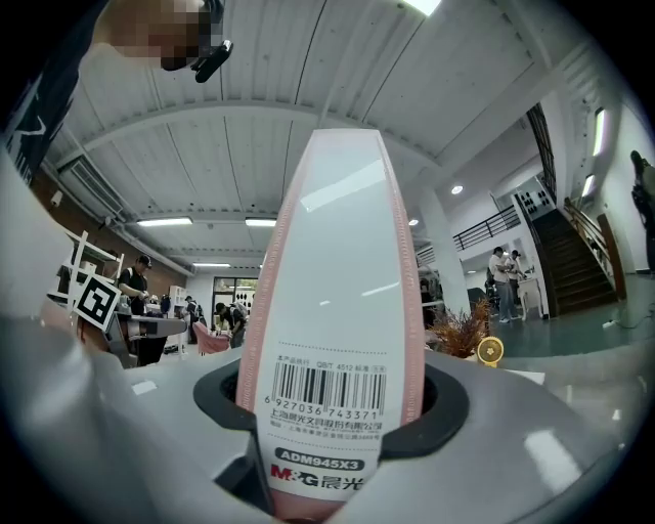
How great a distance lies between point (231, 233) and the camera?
327.4 cm

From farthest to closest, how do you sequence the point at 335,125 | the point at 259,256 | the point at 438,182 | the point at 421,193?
1. the point at 259,256
2. the point at 421,193
3. the point at 438,182
4. the point at 335,125

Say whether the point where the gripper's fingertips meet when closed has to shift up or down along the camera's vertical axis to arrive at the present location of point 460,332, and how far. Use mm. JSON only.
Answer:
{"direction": "down", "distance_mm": 163}

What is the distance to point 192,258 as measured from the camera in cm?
391.9

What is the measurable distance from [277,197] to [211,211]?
4.467 ft

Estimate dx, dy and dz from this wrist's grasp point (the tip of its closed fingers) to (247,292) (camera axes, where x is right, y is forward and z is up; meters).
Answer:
(-3.156, 5.533, -1.002)

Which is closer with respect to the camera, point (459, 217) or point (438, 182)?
point (438, 182)

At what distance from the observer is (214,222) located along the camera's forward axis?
2.436 meters

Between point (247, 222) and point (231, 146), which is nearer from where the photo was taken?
point (231, 146)

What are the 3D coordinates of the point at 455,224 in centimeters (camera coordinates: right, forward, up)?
(604.0, 594.8, 192.2)

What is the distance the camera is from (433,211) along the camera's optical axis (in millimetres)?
1848

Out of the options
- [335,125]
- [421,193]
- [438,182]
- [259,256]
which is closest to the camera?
[335,125]

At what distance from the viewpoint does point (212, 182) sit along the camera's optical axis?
1.835 metres

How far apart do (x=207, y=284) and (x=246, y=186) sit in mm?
4911

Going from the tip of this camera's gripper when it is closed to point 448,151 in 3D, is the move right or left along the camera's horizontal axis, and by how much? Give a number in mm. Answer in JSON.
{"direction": "right", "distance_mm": 1594}

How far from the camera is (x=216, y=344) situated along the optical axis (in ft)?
7.763

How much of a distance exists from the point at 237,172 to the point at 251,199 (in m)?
0.573

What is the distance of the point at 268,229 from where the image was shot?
331.3cm

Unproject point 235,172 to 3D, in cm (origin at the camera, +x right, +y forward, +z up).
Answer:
(-127.3, 177.4, 129.1)

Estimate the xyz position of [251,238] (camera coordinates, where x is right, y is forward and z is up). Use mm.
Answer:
(-1918, 3625, 663)

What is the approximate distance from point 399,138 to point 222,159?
2.202 metres

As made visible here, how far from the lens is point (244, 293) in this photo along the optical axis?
559.6 cm

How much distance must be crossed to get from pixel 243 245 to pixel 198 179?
2305 mm

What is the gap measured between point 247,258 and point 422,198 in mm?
4601

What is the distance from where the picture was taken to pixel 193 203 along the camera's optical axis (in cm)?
212.0

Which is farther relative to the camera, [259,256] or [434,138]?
[259,256]

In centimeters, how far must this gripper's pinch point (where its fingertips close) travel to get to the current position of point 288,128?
200.6
